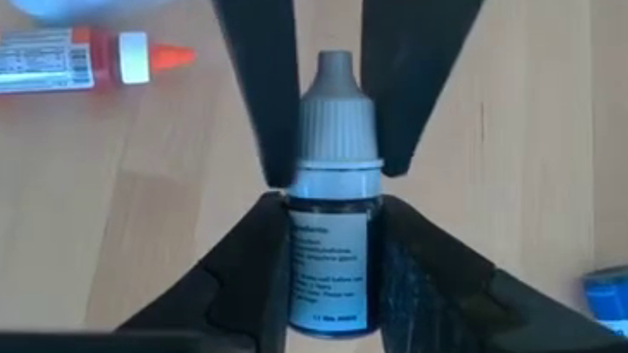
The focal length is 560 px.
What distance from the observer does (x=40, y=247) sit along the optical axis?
279 mm

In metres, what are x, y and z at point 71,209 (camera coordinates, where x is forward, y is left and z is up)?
(0.286, 0.128, -0.017)

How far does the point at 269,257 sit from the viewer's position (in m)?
0.08

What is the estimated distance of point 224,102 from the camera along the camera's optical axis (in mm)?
316

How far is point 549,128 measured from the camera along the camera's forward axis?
359mm

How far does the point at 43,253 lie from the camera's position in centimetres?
27.9

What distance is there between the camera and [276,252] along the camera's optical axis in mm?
83

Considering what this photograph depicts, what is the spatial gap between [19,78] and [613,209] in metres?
0.35

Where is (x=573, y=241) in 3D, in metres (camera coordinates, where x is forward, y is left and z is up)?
(0.347, -0.153, -0.038)

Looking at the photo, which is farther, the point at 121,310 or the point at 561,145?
the point at 561,145

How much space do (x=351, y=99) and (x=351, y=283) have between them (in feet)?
0.10

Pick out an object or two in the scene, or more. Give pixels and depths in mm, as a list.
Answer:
- grey-capped dropper bottle (332, 245): 94 mm

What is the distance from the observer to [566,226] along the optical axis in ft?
1.14

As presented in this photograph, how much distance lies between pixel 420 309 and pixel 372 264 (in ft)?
0.07

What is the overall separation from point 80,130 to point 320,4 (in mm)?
163

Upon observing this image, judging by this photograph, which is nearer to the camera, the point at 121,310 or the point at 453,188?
the point at 121,310

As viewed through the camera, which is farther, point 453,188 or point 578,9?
point 578,9

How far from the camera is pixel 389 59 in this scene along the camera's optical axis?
0.09 m
